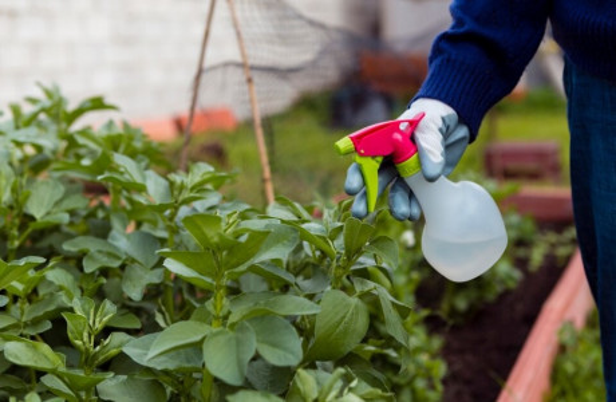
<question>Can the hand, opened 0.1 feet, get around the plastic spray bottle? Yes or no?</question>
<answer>No.</answer>
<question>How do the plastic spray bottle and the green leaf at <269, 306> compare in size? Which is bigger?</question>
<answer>plastic spray bottle</answer>
